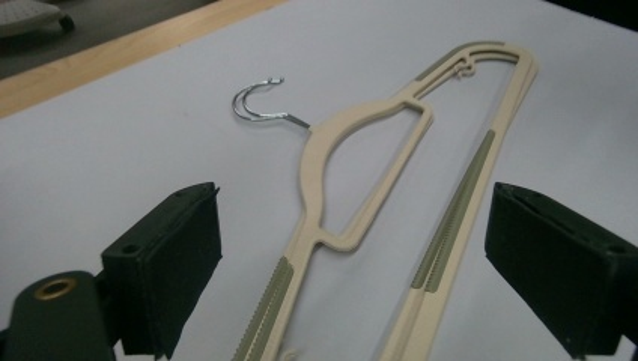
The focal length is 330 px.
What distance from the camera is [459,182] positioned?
0.775 feet

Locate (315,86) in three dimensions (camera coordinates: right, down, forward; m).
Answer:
(-0.004, -0.086, 0.299)

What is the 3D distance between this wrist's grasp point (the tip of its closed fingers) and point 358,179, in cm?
12.4

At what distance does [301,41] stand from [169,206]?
0.306 metres

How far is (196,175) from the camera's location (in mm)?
235

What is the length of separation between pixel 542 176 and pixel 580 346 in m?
0.210

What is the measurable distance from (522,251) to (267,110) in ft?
0.762

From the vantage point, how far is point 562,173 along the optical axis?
243mm

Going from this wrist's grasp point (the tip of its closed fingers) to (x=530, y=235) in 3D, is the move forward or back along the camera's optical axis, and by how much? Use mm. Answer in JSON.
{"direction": "back", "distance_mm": 35}

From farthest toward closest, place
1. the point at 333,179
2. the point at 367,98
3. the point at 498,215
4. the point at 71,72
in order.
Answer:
the point at 71,72, the point at 367,98, the point at 333,179, the point at 498,215

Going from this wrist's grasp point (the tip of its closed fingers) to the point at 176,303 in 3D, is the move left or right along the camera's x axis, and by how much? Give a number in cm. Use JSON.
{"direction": "left", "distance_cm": 4.1}

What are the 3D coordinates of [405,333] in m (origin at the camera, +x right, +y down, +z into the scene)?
(0.046, 0.081, 0.173)

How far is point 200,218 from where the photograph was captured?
0.272ft

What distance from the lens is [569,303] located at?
0.069 meters

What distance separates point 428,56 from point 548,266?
0.997ft

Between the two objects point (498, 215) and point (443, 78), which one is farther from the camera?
point (443, 78)

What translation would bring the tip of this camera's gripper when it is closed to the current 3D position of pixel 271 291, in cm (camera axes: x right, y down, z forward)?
(-3.7, 5.5, 7.0)

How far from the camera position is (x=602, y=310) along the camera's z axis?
6.2 cm

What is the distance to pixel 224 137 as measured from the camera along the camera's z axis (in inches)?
10.15

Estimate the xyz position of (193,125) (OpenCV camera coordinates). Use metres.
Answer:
(-0.103, -0.045, 0.265)

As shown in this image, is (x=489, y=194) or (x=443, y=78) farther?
(x=443, y=78)

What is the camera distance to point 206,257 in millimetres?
86

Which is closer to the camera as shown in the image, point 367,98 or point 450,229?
point 450,229

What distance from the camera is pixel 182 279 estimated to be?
7.4cm

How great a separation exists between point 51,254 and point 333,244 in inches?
6.73

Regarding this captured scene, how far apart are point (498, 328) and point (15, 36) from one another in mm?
2022

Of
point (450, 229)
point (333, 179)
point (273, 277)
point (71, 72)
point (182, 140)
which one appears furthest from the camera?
point (71, 72)
